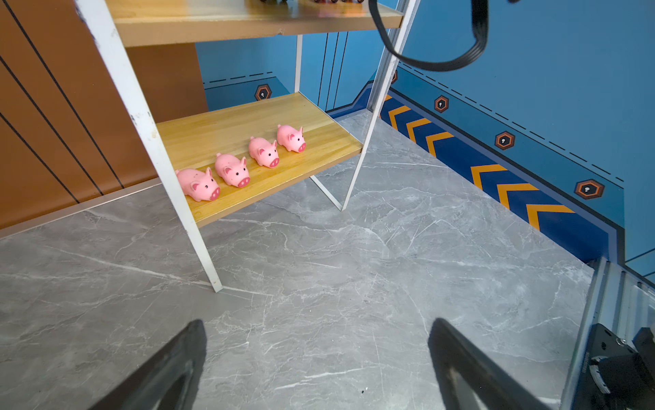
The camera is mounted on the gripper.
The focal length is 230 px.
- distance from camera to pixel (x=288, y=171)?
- 12.8 inches
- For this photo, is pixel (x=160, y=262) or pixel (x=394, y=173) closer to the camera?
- pixel (x=160, y=262)
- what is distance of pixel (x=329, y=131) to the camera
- 15.9 inches
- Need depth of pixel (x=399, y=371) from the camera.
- 13.3 inches
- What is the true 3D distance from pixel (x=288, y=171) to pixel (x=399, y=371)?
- 12.5 inches
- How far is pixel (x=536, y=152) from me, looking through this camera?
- 22.5 inches
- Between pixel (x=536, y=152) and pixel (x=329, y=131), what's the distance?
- 21.7 inches
